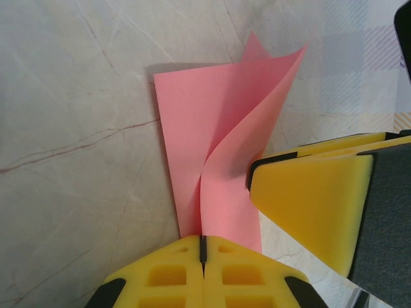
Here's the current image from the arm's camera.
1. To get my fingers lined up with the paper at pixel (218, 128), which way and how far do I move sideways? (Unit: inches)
Right 0.2 inches.
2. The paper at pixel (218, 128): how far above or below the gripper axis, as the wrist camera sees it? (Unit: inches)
Up 1.5 inches.
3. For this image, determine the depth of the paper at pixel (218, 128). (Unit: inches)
3.8 inches.
